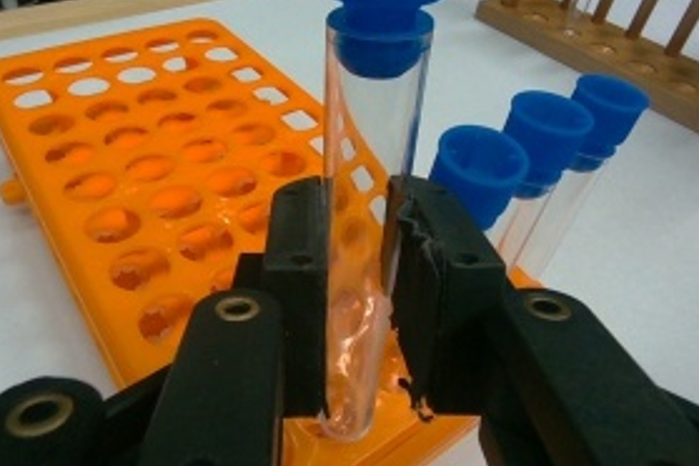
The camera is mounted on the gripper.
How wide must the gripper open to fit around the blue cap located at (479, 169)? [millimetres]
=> 14 mm or so.
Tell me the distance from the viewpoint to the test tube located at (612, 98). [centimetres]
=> That's 12.2 cm.
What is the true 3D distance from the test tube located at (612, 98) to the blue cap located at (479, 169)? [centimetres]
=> Around 5.1 cm.
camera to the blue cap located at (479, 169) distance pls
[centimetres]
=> The blue cap located at (479, 169) sits about 9.4 cm away.
